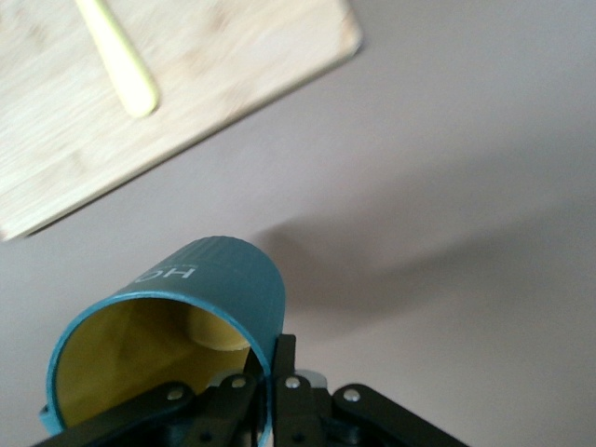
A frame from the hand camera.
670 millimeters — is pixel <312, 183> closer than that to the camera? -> Yes.
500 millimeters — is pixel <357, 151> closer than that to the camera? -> Yes.
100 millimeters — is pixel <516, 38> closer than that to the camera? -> No.
